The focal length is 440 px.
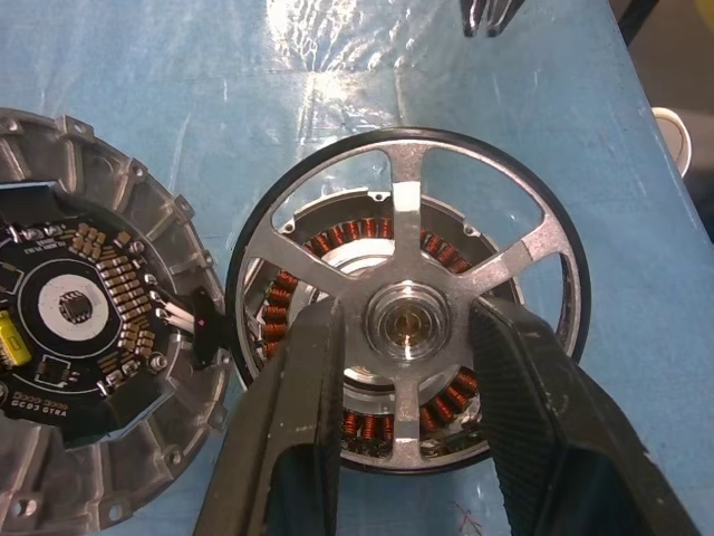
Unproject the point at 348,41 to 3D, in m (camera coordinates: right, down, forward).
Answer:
(-0.004, -0.123, 0.230)

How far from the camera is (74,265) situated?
10.2 cm

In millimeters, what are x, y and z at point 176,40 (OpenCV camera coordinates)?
(-93, -122, 225)

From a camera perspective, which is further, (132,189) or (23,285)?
(132,189)

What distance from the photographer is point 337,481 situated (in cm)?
7.4

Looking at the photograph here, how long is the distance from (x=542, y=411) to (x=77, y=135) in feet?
0.380

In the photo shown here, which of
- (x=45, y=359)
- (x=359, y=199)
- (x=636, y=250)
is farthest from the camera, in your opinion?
(x=636, y=250)

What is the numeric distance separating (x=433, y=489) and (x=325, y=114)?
0.551 feet

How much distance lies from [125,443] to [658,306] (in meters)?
0.197

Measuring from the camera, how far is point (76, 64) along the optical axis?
0.692 ft

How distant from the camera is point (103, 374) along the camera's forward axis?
0.101 m

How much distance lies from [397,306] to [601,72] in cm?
21.2

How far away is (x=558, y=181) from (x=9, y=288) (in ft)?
0.673

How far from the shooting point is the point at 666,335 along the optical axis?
0.574 ft

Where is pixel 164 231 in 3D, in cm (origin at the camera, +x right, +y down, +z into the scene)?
(-5.4, -1.2, 12.3)

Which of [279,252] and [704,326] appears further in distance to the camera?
[704,326]

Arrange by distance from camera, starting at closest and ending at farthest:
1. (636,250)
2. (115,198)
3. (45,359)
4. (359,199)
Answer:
1. (45,359)
2. (115,198)
3. (359,199)
4. (636,250)

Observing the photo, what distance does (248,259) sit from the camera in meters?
0.125

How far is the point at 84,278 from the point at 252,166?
0.359 feet

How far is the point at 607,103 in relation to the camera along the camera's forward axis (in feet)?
0.725

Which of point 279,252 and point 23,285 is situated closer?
point 23,285

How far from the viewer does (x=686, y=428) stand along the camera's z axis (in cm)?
16.2

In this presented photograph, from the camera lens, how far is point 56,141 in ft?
0.331
